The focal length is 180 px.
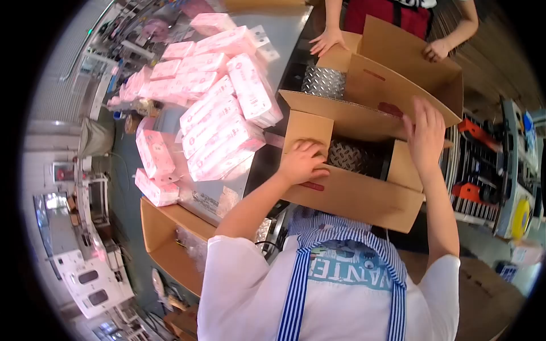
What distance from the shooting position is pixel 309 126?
48.2cm

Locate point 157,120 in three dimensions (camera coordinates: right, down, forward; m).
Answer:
(-1.325, -0.572, 1.331)

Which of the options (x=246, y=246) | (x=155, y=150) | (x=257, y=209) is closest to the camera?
(x=246, y=246)

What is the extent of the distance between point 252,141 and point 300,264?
1.234ft

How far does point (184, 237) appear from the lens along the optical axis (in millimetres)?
891

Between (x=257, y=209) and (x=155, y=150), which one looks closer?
(x=257, y=209)

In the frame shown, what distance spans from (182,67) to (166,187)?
0.528m

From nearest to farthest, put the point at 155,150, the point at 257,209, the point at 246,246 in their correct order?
the point at 246,246 < the point at 257,209 < the point at 155,150

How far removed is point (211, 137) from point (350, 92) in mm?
615

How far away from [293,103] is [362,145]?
47.0 centimetres

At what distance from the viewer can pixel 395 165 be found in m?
0.425

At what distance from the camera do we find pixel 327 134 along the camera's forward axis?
0.484 m

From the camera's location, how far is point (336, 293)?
0.187 m

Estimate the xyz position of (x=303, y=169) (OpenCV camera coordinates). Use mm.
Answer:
(36, -20, 446)

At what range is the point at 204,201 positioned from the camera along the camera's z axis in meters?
0.662

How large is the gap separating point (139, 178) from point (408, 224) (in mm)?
1104

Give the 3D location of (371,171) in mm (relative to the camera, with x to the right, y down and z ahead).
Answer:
(399, -27, 790)

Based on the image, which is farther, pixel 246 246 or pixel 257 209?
pixel 257 209

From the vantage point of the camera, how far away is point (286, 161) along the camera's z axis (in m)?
0.462

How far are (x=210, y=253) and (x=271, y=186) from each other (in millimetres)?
205

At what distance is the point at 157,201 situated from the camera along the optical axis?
58.0cm

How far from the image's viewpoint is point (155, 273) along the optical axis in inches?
83.89
